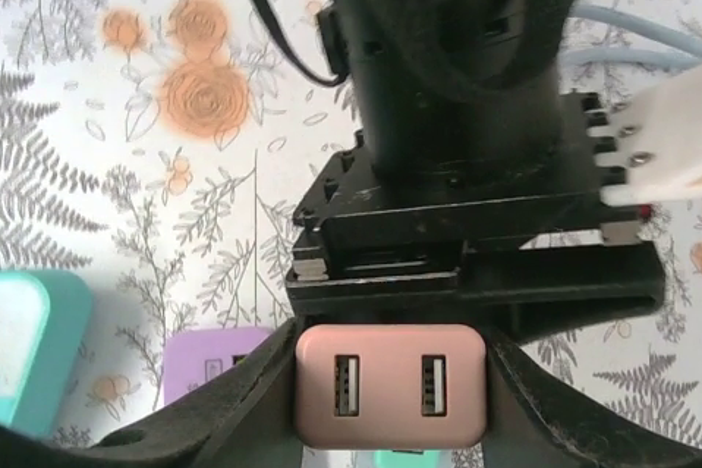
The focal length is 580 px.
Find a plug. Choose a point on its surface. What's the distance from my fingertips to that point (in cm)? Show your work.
Where the fingertips would meet: at (394, 336), depth ≈ 14.9 cm
Plug: at (400, 388), depth ≈ 11.4 cm
Ahead = object depth - fingertip depth = 11.4 - 14.9 = -3.5 cm
Right of the fingertips ≈ 0.2 cm
Down from the fingertips ≈ 0.6 cm
Total distance = √(ahead² + right² + down²) = √((-3.5)² + 0.2² + 0.6²) = 3.6 cm
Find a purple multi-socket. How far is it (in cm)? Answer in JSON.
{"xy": [198, 355], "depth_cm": 25.4}
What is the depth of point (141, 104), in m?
0.297
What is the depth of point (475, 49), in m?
0.132
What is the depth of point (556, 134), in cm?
15.4
